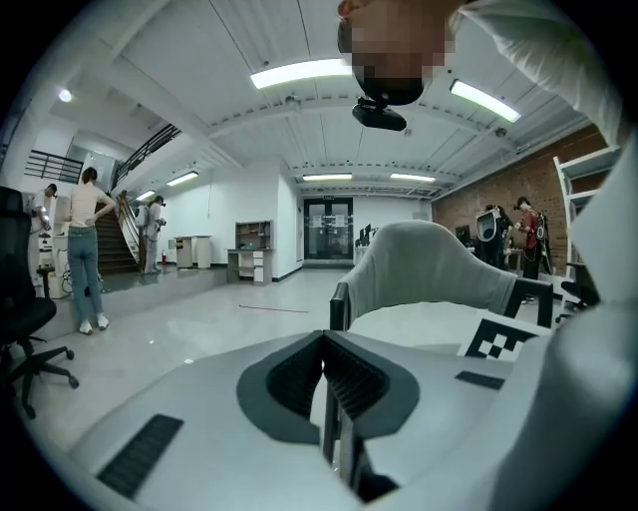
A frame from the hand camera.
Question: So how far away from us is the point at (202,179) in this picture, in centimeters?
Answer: Estimated at 318.1 cm.

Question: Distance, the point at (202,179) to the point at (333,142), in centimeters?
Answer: It's about 347.7 cm.

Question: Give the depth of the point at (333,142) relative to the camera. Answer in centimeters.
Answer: 262.8 cm from the camera.

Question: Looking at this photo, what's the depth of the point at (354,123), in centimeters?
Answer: The depth is 205.7 cm.

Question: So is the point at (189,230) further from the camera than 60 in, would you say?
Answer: yep

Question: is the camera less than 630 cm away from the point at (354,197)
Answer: yep

